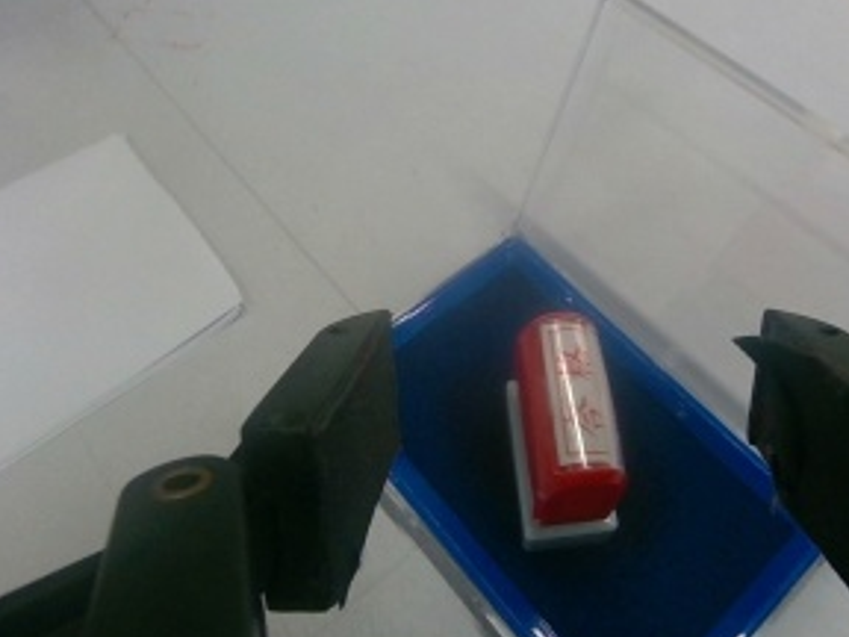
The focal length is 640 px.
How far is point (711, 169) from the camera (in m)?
0.199
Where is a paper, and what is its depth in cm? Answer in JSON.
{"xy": [66, 281], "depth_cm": 22.5}
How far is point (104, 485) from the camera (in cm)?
19.1
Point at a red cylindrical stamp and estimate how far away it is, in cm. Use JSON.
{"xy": [576, 476], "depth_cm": 13.1}
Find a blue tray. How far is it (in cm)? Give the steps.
Location: (650, 603)
Edge pixels: (468, 573), (682, 393)
Span in pixels = √((682 − 468)² + (573 − 393)²) = 280 px
Real span ≈ 7.9 cm
Depth = focal length × real span / span in pixels = 640 × 7.9 / 280 = 18.1 cm
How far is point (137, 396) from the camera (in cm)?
20.5
